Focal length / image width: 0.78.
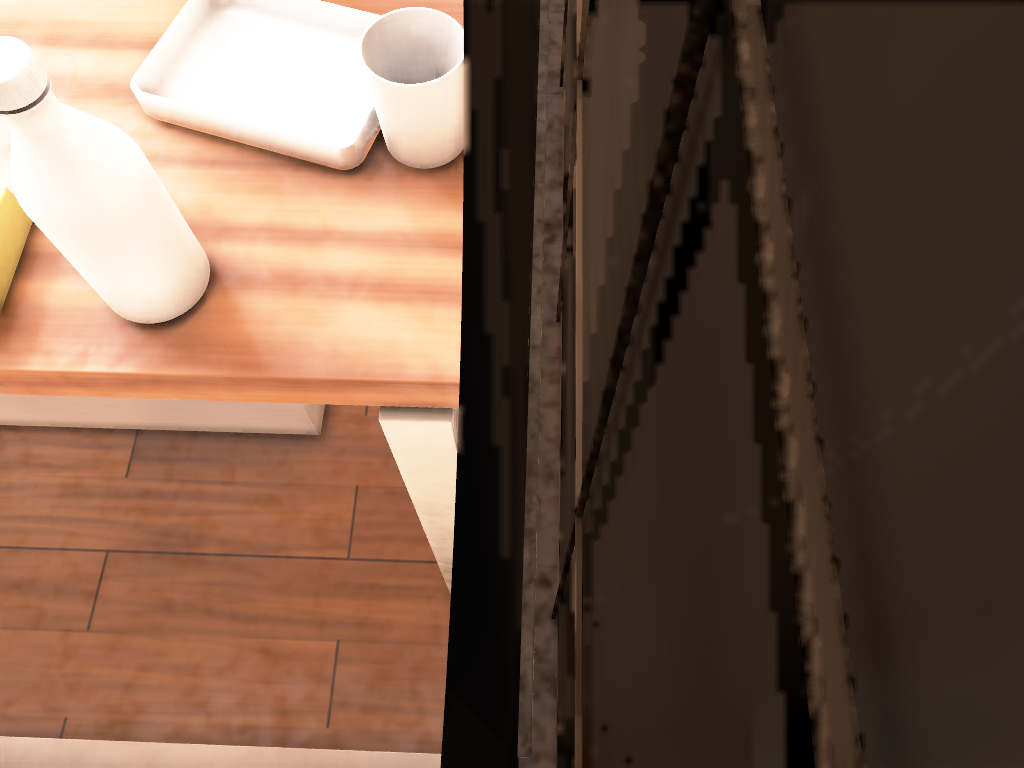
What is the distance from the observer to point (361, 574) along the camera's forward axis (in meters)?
1.335

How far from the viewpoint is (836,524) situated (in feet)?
0.495

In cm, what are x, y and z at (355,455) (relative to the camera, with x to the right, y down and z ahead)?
(-27.7, 12.7, 142.4)

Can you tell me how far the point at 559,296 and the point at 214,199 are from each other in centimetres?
92.4

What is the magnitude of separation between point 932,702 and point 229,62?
0.651 meters

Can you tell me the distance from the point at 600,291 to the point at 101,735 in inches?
42.70

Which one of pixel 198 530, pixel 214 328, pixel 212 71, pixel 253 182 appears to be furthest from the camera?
pixel 198 530

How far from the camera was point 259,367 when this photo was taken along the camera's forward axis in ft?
1.691

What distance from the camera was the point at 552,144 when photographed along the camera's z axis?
1.720 metres

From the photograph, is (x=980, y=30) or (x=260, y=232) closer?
(x=980, y=30)

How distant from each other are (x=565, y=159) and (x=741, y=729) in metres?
1.508

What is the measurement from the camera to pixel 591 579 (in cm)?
69.5

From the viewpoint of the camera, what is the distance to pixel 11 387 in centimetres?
54.0

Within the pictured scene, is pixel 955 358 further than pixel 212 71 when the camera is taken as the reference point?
No

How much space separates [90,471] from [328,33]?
1.073 metres

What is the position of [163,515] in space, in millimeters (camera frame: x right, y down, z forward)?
(-598, 226, 1380)

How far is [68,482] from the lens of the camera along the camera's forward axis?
1.407 meters

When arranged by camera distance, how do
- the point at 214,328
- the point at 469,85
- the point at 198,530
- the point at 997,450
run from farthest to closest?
the point at 198,530 → the point at 214,328 → the point at 997,450 → the point at 469,85

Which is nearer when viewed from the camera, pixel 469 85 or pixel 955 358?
pixel 469 85

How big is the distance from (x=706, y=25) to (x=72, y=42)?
0.588 m

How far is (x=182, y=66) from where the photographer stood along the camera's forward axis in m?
0.622

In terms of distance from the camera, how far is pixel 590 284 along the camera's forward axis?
81.2 cm

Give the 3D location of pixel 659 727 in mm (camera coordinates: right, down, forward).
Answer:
(61, 143, 335)
